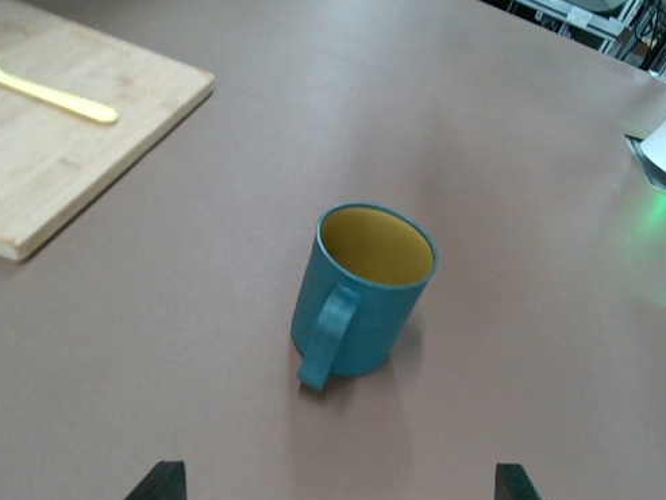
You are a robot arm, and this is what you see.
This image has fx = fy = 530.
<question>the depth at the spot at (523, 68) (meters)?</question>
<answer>1.063m from the camera.</answer>
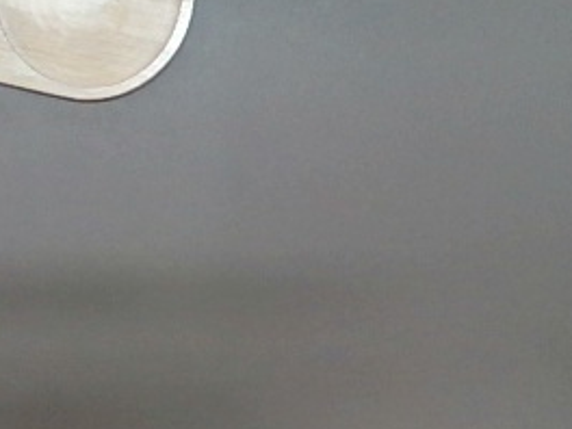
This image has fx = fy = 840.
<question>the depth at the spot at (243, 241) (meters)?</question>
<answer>0.584m from the camera.</answer>
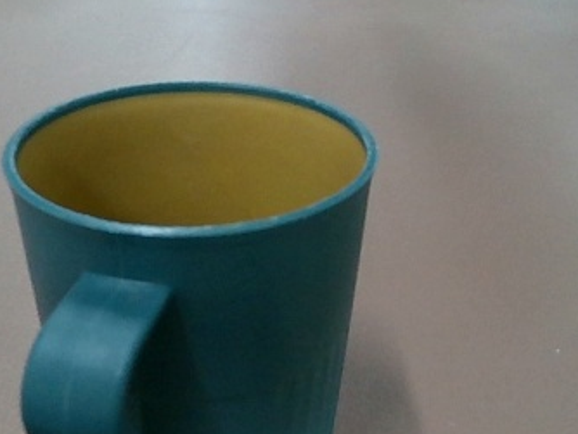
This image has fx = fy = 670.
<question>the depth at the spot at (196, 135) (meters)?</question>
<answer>0.185m from the camera.</answer>
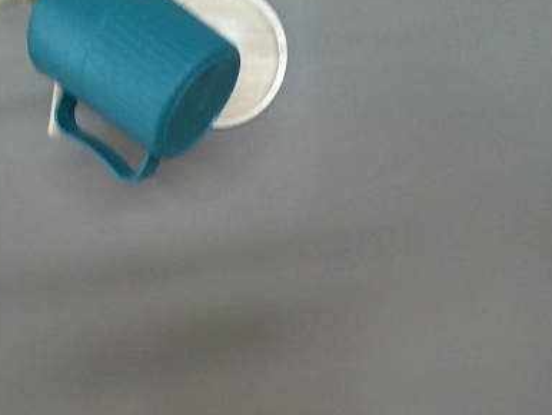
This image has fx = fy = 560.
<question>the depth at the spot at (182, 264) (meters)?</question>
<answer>0.576m from the camera.</answer>
